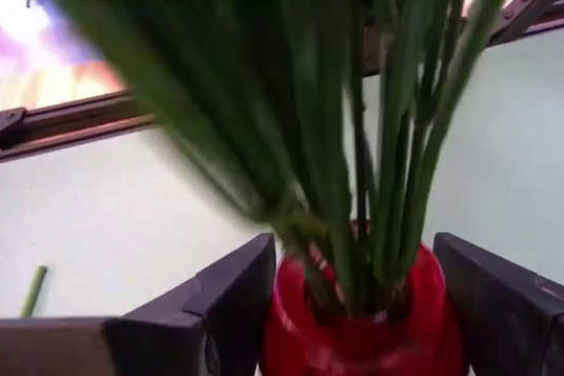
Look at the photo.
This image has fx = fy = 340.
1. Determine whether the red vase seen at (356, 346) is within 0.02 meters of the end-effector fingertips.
Nope.
